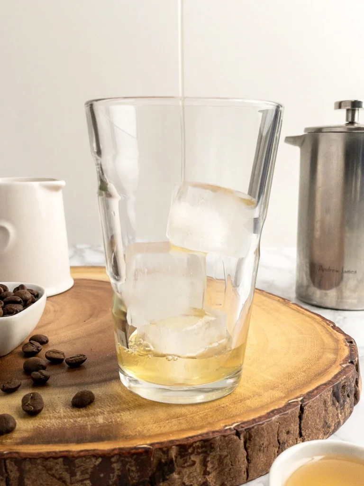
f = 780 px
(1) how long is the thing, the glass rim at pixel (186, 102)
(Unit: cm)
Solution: Approx. 8.1 centimeters
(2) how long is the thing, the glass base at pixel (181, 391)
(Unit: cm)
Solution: Approx. 4.9 centimeters
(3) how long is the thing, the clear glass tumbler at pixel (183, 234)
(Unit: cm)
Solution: Approx. 13.2 centimeters
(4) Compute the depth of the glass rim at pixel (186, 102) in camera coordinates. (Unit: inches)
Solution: Approx. 12.6 inches
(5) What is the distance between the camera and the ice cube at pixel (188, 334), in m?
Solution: Approx. 0.342 meters
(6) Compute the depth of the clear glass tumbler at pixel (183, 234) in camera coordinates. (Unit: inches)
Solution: Approx. 13.3 inches
